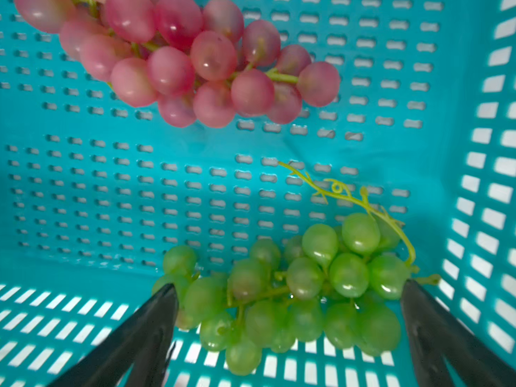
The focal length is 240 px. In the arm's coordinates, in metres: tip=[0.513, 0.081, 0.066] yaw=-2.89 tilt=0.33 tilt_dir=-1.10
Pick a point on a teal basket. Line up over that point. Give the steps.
Teal basket: at (477, 119)
Spot straight below the gripper: (290, 272)
Error right in the image ≈ 0.091 m
Error up in the image ≈ 0.069 m
Image right, in the arm's axes = (cos(yaw), sin(yaw)) = (cos(-2.89), sin(-2.89)) = (-0.969, -0.249)
Image up, in the arm's axes = (-sin(yaw), cos(yaw)) = (0.249, -0.969)
Move = error right * image right + error up * image up = 0.091 * (-0.969, -0.249) + 0.069 * (0.249, -0.969) = (-0.071, -0.090) m
Target = tip + move = (0.513, 0.081) + (-0.071, -0.090) = (0.442, -0.009) m
Length of the move = sqrt((-0.071)^2 + (-0.090)^2) = 0.115 m
Already lined up (within 0.02 m)? 0.115 >= 0.02, so no
